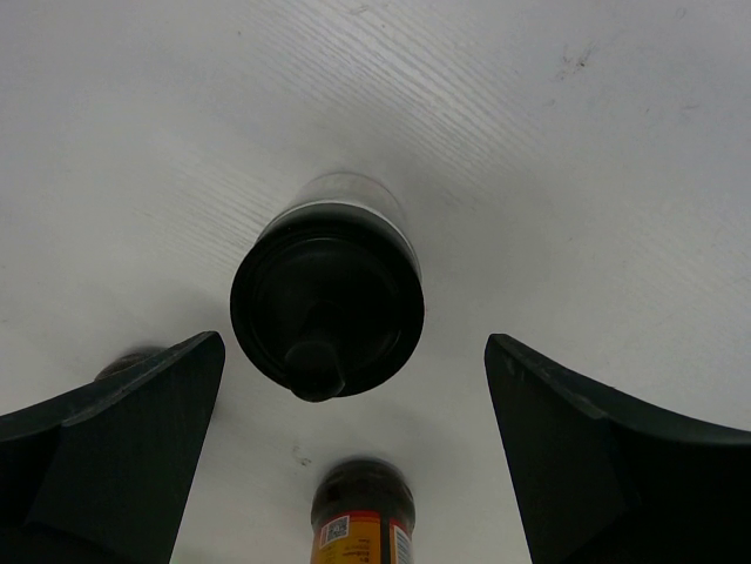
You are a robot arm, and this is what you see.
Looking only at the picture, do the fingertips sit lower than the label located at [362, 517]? no
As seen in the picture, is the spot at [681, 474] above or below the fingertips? below
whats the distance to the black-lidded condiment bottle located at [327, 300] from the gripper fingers about 0.8 inches
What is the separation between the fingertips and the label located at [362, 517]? about 5.9 inches
